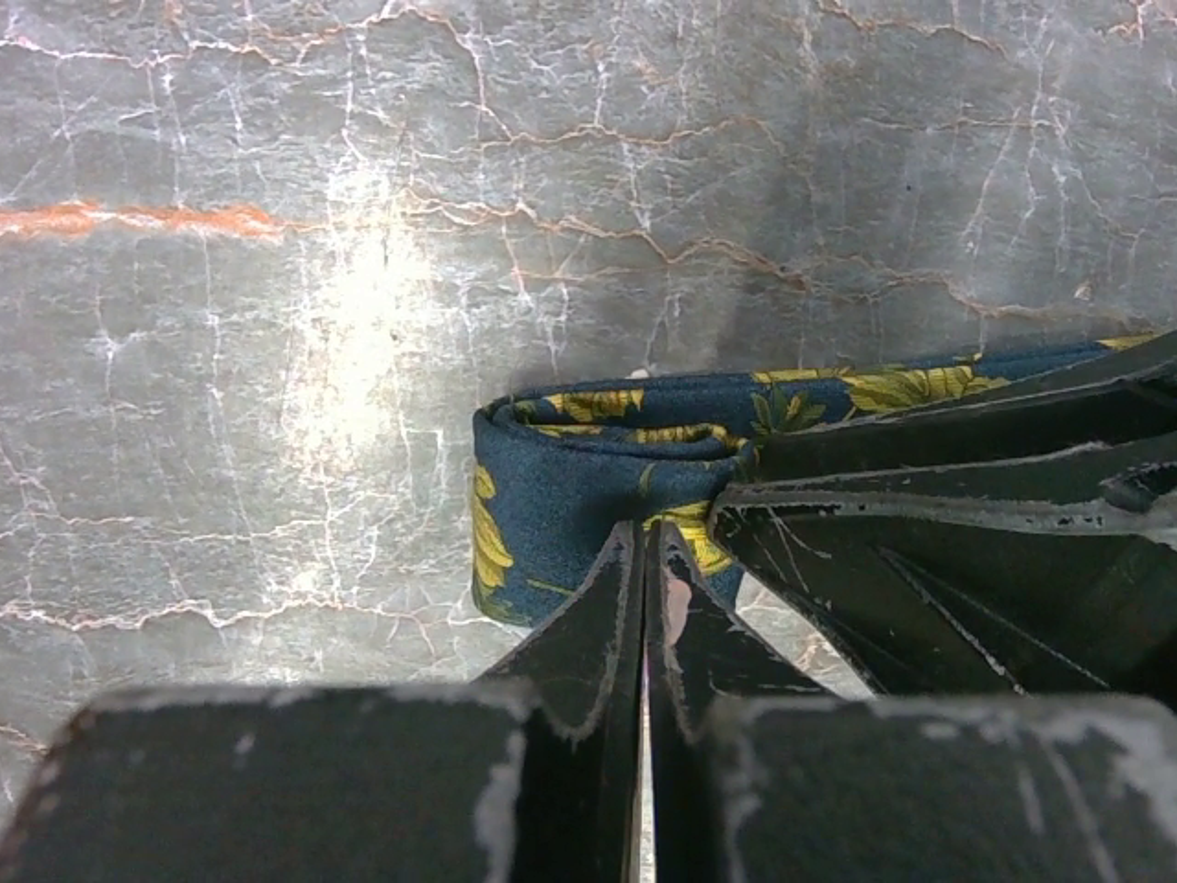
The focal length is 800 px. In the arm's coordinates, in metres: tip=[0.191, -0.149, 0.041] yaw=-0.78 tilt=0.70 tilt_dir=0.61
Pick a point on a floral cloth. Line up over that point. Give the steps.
Floral cloth: pixel (607, 451)
Spot straight below the gripper: (624, 497)
Error right in the picture ≈ -0.007 m
Error up in the picture ≈ 0.017 m
Picture right, in the arm's axes = (cos(yaw), sin(yaw)) = (cos(-0.78), sin(-0.78)) = (0.711, -0.703)
Picture up, in the arm's axes = (-sin(yaw), cos(yaw)) = (0.703, 0.711)
Move = error right · picture right + error up · picture up = -0.007 · (0.711, -0.703) + 0.017 · (0.703, 0.711) = (0.007, 0.017) m
Goal = tip + move = (0.191, -0.149) + (0.007, 0.017) = (0.198, -0.132) m
Length of the move = √(0.007² + 0.017²) = 0.018 m
Lined up before moving (within 0.02 m)? 0.018 < 0.02, so yes
